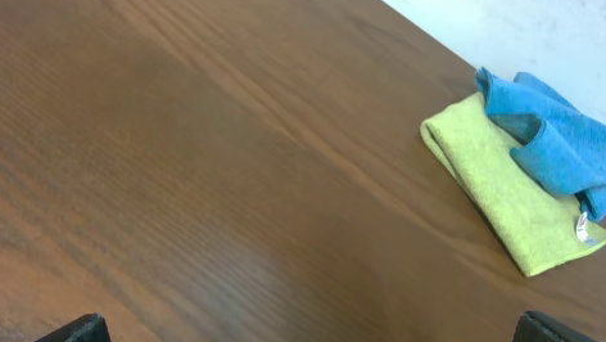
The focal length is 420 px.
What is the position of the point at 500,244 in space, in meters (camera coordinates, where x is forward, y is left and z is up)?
(0.358, -0.172, -0.065)

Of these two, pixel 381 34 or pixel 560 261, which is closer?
pixel 560 261

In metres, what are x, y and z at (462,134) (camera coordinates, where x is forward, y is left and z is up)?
(0.404, -0.155, 0.035)

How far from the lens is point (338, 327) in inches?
9.58

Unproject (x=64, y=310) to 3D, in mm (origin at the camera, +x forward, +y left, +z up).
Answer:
(190, 110, -65)

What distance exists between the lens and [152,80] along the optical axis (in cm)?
30.3

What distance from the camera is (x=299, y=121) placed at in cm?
34.6

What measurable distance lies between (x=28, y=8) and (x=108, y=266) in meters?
0.204

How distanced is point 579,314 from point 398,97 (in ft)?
0.849

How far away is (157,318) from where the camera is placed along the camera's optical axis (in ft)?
0.671

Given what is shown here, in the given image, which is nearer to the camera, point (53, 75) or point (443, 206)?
point (53, 75)

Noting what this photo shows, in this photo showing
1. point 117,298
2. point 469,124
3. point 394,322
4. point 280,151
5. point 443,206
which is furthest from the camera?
point 469,124

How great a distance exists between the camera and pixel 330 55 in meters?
0.429

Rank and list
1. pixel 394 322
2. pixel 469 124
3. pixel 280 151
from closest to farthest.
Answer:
pixel 394 322, pixel 280 151, pixel 469 124

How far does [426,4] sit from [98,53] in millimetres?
441

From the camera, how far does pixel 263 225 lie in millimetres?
266

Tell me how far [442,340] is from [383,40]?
35.5cm

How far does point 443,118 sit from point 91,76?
12.02 inches

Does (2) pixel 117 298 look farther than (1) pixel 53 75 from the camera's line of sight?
No

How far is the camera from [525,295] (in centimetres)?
33.2

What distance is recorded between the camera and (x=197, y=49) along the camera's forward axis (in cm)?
34.5

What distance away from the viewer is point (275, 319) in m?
0.230
